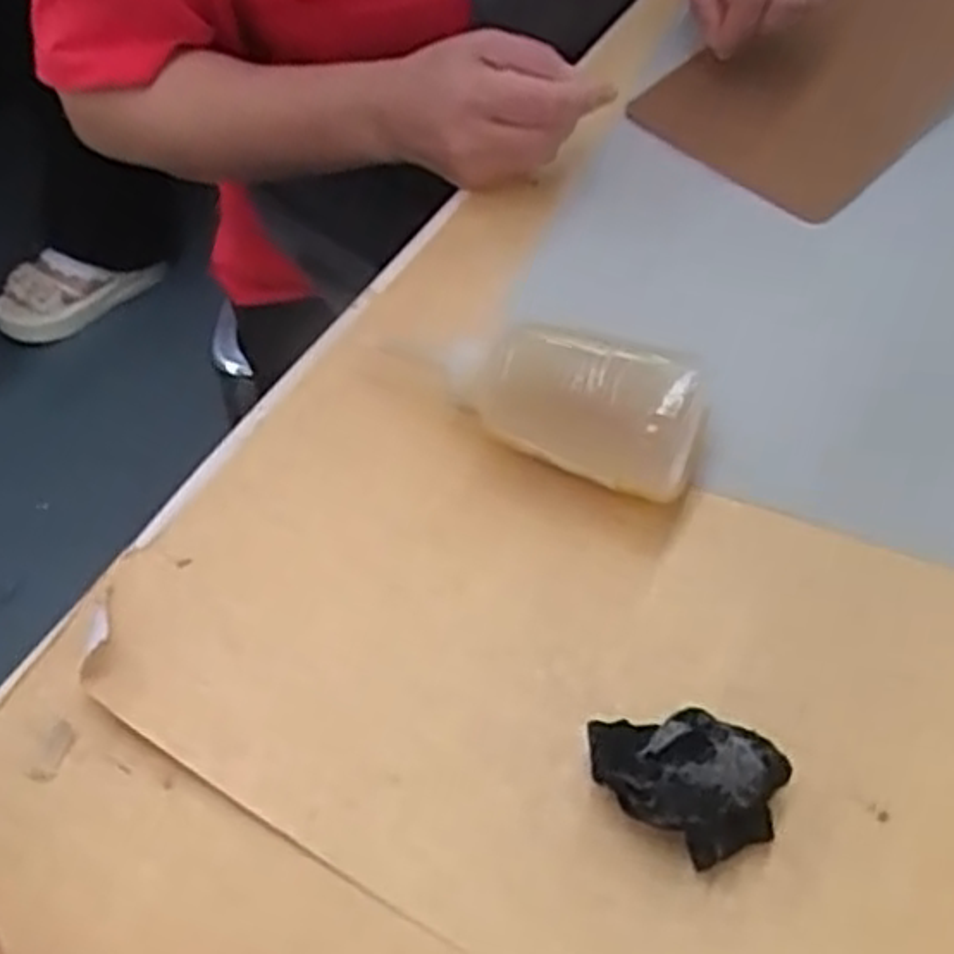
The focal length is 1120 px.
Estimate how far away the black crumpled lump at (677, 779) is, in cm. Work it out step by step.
Opposite edges: (590, 775), (791, 775)
True span ≈ 7.4 cm
Span in pixels = 791 − 590 = 201 px
Depth = focal length × true span ÷ span in pixels = 1120 × 7.4 ÷ 201 = 41.2 cm
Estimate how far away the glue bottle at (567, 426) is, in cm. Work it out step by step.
Opposite edges: (386, 346), (700, 432)
True span ≈ 14.9 cm
Span in pixels = √((700 − 386)² + (432 − 346)²) = 326 px
Depth = focal length × true span ÷ span in pixels = 1120 × 14.9 ÷ 326 = 51.2 cm
